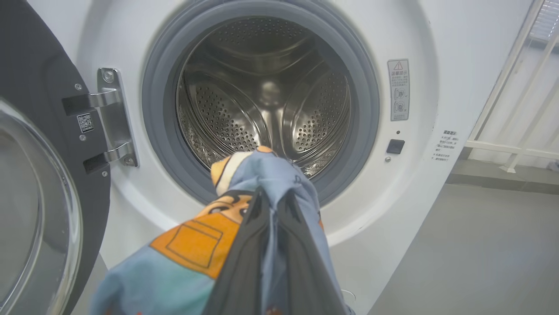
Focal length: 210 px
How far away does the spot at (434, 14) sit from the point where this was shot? Roughly 9.1 in from the viewpoint.
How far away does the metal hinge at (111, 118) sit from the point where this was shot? Roughly 10.7 in from the viewpoint.
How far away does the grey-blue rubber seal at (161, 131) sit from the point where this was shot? Roughly 11.6 in from the viewpoint.
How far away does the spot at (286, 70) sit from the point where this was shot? Roughly 21.3 in from the viewpoint.
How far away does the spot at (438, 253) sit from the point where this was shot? Roughly 28.8 in from the viewpoint.
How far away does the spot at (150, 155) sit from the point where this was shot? Roughly 12.1 in from the viewpoint.
